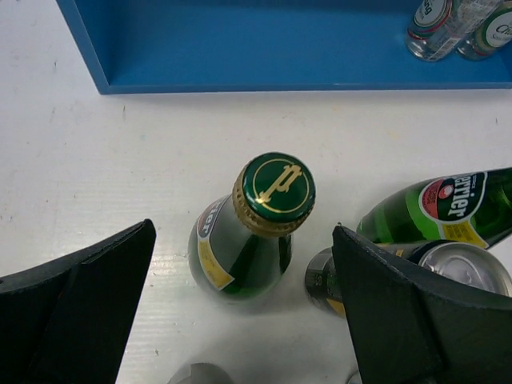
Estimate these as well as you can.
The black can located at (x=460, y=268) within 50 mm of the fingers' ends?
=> nope
